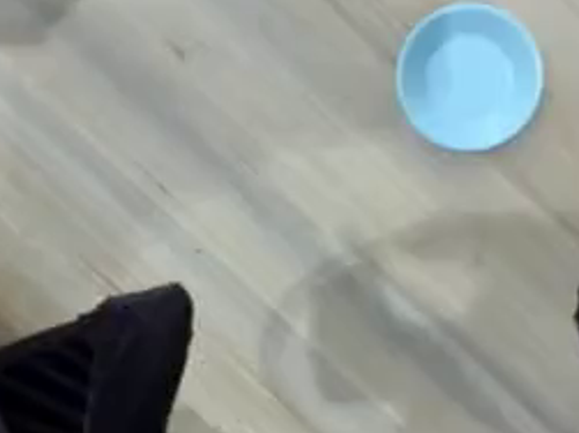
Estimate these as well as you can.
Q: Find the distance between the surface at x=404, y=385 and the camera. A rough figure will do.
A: It's about 47 centimeters away.
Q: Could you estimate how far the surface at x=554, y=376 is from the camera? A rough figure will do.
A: 46 centimeters.
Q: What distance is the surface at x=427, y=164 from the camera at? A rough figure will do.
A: Close to 46 centimeters.
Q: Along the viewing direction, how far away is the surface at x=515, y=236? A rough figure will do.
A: Its depth is about 46 centimeters.
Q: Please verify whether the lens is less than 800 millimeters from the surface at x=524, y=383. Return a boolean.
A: True
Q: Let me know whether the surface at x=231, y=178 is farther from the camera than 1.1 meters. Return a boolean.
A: False
